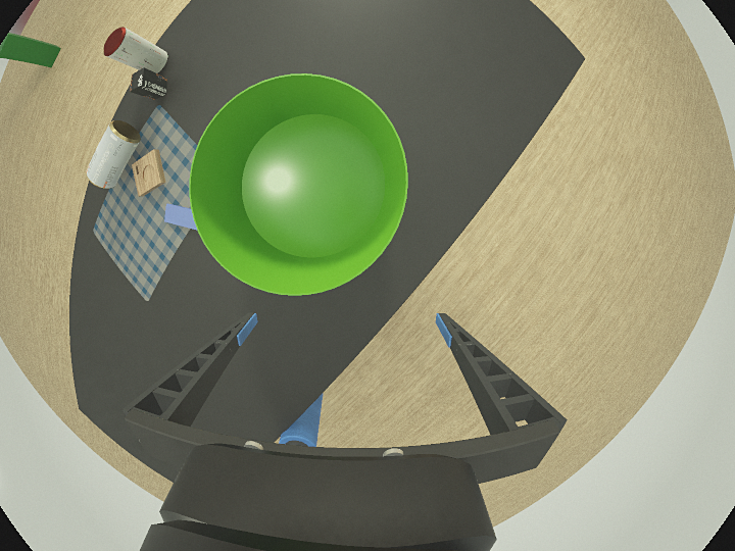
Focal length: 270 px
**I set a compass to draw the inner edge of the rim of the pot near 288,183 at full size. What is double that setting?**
230 mm.

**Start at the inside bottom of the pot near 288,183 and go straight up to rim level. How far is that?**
134 mm.

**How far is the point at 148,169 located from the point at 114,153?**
76 mm.

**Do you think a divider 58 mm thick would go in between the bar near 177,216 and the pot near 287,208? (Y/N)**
Y.

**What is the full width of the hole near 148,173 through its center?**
32 mm.

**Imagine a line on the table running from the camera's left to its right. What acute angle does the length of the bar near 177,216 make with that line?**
16 deg.

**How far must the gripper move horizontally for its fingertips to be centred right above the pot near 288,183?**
99 mm.

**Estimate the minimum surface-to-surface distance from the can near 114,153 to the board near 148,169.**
12 mm.

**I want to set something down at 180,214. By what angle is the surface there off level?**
0 deg.

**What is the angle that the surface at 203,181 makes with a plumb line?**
2 deg.

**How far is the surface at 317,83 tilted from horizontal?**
88 deg.

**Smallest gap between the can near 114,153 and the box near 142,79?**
63 mm.

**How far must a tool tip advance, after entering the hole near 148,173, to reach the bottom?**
3 mm.

